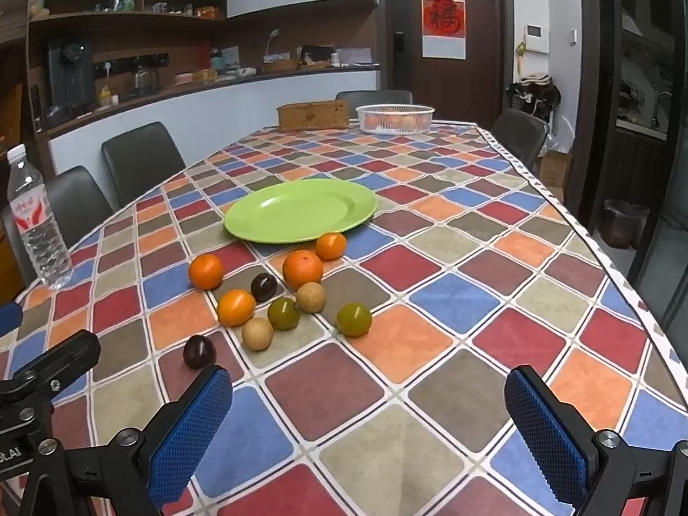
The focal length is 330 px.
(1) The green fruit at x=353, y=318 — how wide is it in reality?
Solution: Around 2.9 centimeters across.
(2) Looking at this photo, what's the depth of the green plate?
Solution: The depth is 47.3 centimeters.
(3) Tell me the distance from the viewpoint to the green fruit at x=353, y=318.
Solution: I'd estimate 26.5 centimeters.
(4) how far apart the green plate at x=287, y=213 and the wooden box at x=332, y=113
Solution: Best guess: 76.1 centimeters.
